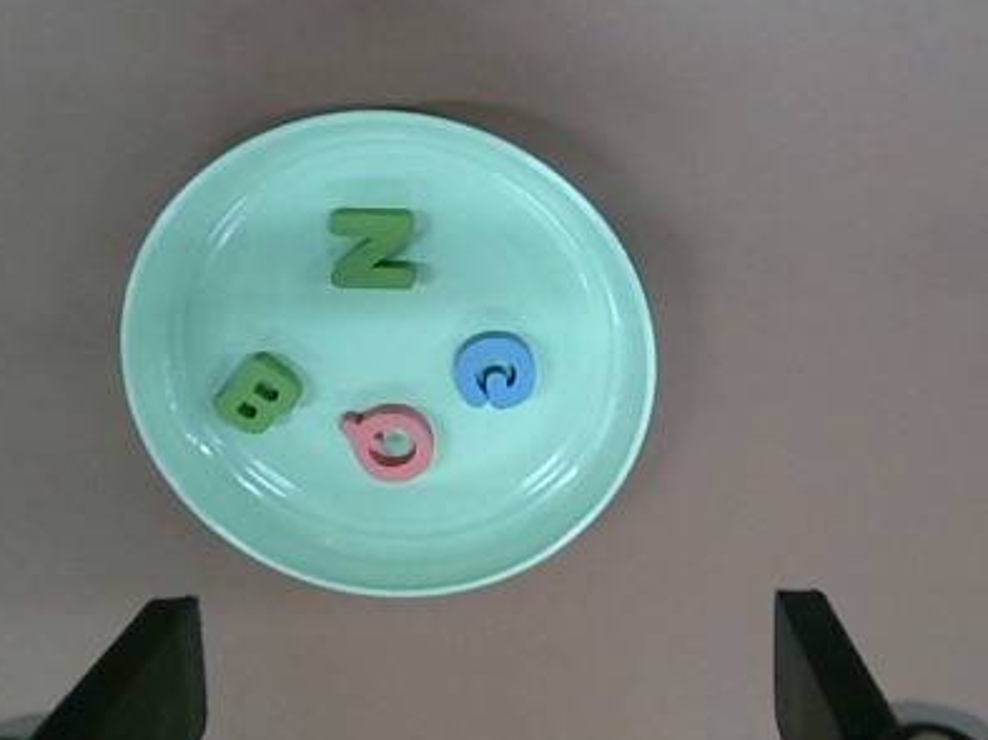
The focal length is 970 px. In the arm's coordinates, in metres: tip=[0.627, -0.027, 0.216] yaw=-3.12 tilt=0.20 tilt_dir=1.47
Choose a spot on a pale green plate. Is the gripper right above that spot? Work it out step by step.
Pale green plate: at (515, 254)
Going straight down, the gripper lands at: (531, 239)
Offset right in the image ≈ -0.006 m
Offset up in the image ≈ -0.007 m
Image right, in the arm's axes = (cos(yaw), sin(yaw)) = (cos(-3.12), sin(-3.12)) = (-1.000, -0.022)
Image up, in the arm's axes = (-sin(yaw), cos(yaw)) = (0.022, -1.000)
Move = offset right × image right + offset up × image up = -0.006 × (-1.000, -0.022) + (-0.007) × (0.022, -1.000) = (0.006, 0.007) m
Target = tip + move = (0.627, -0.027) + (0.006, 0.007) = (0.633, -0.020) m
Length of the move = √(0.006² + 0.007²) = 0.009 m
Lined up (within 0.02 m)? 0.009 < 0.02, so yes
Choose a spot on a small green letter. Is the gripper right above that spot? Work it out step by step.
Small green letter: at (364, 267)
Going straight down, the gripper lands at: (531, 239)
Offset right in the image ≈ -0.062 m
Offset up in the image ≈ -0.009 m
Image right, in the arm's axes = (cos(yaw), sin(yaw)) = (cos(-3.12), sin(-3.12)) = (-1.000, -0.022)
Image up, in the arm's axes = (-sin(yaw), cos(yaw)) = (0.022, -1.000)
Move = offset right × image right + offset up × image up = -0.062 × (-1.000, -0.022) + (-0.009) × (0.022, -1.000) = (0.062, 0.010) m
Target = tip + move = (0.627, -0.027) + (0.062, 0.010) = (0.689, -0.017) m
Length of the move = √(0.062² + 0.010²) = 0.063 m
Lined up (within 0.02 m)? 0.063 ≥ 0.02, so no
